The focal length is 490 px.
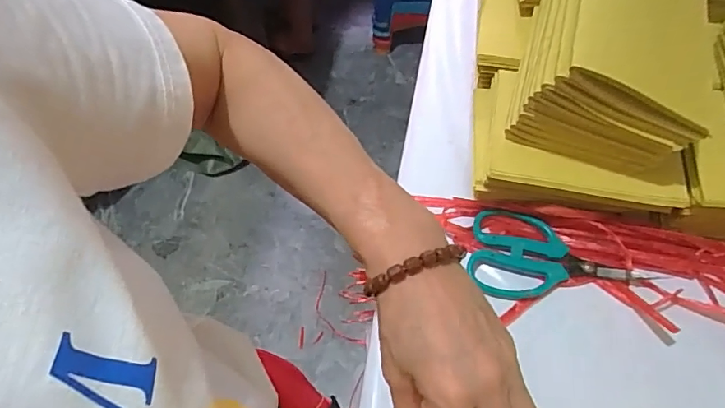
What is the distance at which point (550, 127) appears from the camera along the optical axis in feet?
1.308

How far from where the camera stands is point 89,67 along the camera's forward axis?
7.92 inches

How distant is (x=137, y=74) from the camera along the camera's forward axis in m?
0.224

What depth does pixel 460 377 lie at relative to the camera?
0.228 m

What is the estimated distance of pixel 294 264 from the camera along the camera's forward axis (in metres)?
1.443

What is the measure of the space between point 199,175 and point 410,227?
1461mm

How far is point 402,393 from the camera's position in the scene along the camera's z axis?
25.8cm

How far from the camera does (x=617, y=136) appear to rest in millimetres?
378

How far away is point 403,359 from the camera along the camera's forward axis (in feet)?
0.808

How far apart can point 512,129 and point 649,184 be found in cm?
12.1

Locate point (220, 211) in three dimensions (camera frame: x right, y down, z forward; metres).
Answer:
(-0.462, 0.025, 1.599)

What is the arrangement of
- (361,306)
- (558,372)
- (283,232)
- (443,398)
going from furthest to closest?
(283,232) → (361,306) → (558,372) → (443,398)

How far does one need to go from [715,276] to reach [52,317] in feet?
1.580

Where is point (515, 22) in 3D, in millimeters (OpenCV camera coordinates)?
(160, -189, 511)

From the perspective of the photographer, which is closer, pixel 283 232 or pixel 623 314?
pixel 623 314

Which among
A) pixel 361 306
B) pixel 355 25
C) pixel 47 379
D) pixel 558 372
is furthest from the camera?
pixel 355 25

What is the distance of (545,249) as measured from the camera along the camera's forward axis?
439mm

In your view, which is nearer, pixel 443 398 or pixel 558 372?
pixel 443 398

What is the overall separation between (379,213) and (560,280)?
8.94 inches

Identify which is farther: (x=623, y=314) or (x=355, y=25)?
(x=355, y=25)

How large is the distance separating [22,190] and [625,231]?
17.53 inches

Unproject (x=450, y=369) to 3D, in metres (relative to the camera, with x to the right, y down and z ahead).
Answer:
(0.042, 0.078, 0.230)

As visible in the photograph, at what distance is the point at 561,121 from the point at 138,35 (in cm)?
30.5
